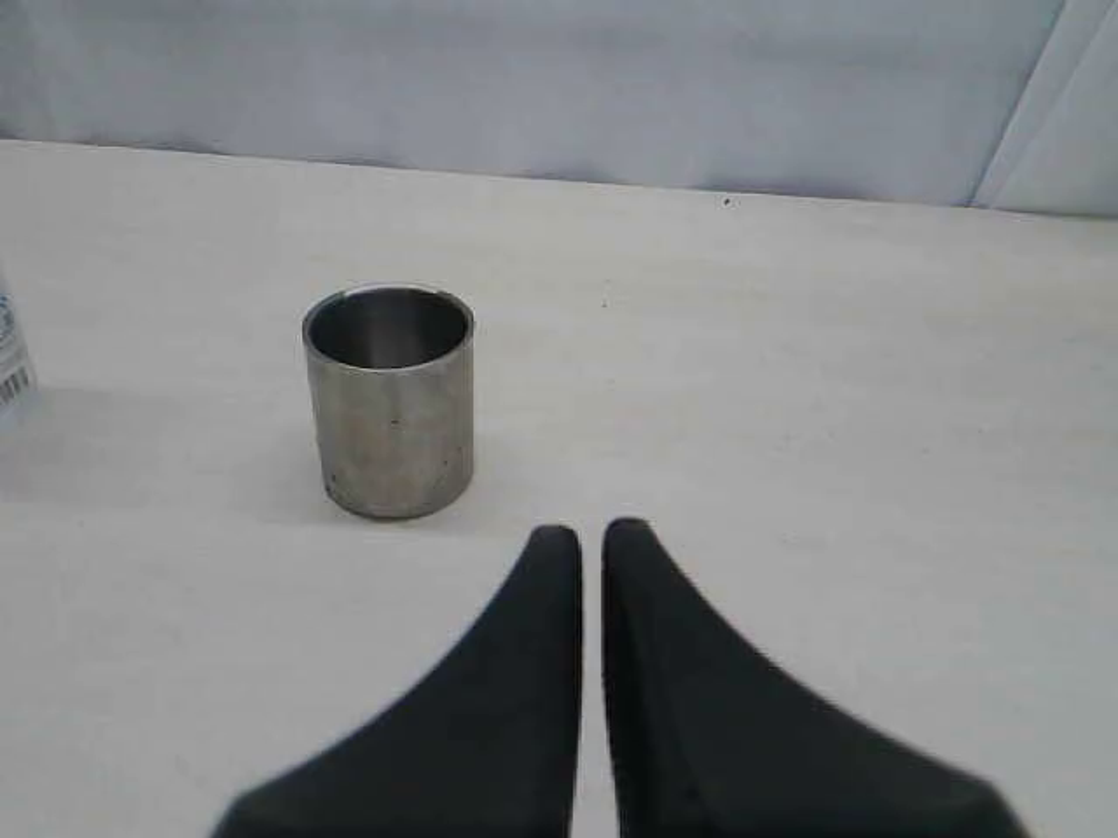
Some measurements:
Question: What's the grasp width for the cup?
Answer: 0.065 metres.

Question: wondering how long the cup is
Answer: 0.103 metres.

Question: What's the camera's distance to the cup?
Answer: 0.332 metres.

